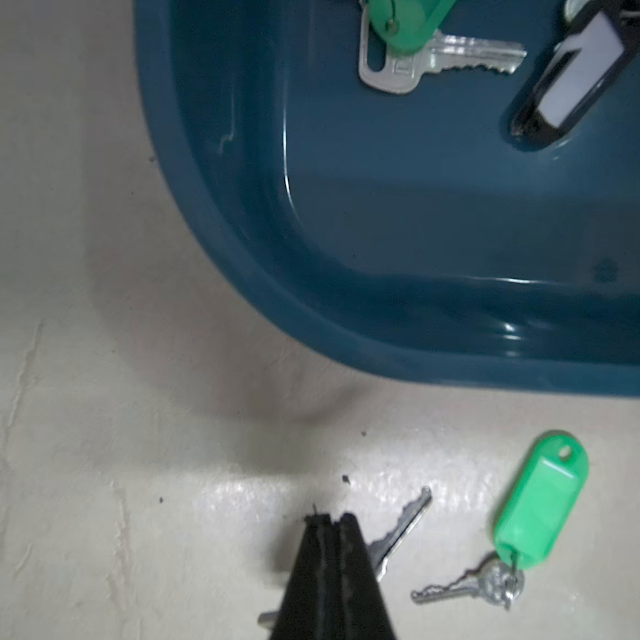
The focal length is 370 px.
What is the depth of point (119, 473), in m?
0.126
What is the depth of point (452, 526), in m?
0.135
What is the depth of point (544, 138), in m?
0.120
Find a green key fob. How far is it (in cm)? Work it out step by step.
Pixel: (553, 475)
Opposite edges: (509, 565), (573, 437)
Size in pixels = √((573 - 509)² + (565 - 437)²) = 143 px
Physical size ≈ 4.9 cm
Distance from the camera = focal length × physical size / size in pixels = 370 × 4.9 / 143 = 12.7 cm
